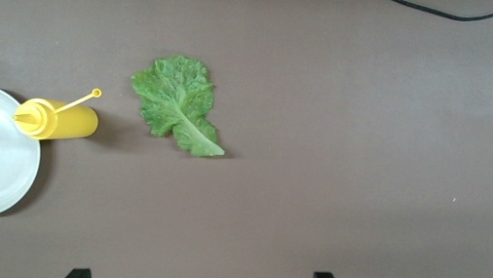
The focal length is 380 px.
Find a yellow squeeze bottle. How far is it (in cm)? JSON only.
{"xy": [45, 119], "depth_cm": 42.2}
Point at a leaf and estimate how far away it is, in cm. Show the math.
Location: (174, 88)
Opposite edges: (167, 57), (183, 149)
Apparent span = √((183 - 167)² + (149 - 57)²) = 93 px
Actual span ≈ 13.7 cm
Distance from the camera = focal length · actual span / apparent span = 380 · 13.7 / 93 = 56.0 cm
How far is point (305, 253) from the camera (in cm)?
57.5
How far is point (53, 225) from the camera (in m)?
0.576
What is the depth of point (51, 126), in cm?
43.0
